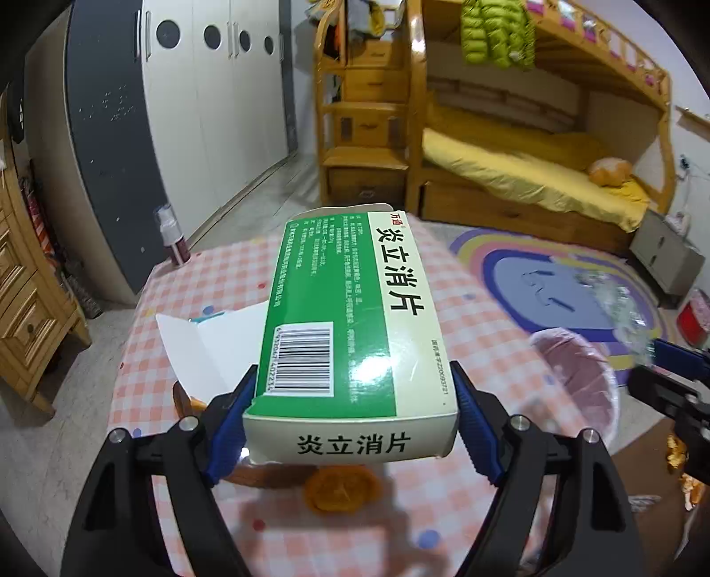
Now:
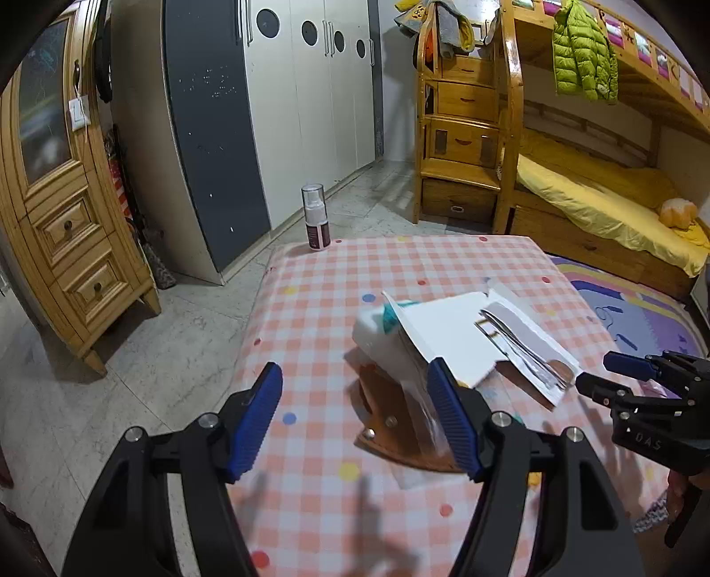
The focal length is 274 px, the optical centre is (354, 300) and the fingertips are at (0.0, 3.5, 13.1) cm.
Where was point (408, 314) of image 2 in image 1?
[201, 329]
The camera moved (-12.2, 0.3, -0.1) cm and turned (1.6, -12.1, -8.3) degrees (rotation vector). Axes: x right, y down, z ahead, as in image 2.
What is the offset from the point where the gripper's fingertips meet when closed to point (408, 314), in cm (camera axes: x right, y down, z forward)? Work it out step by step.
Match in image 1: (201, 329)
Lens distortion: too large to triangulate
Depth ≈ 21.6 cm
Right of the camera = (x − centre x) × depth ÷ focal length = (408 − 354) × 21.6 ÷ 274 = 4.3 cm
Down from the camera = (y − centre y) × depth ÷ focal length = (314 − 300) × 21.6 ÷ 274 = 1.1 cm
From the fingertips = (right, down, depth) − fingertips = (4.3, 1.1, 21.6) − (0.0, 3.5, 13.1) = (4.3, -2.4, 8.5) cm
Between the fingers? no
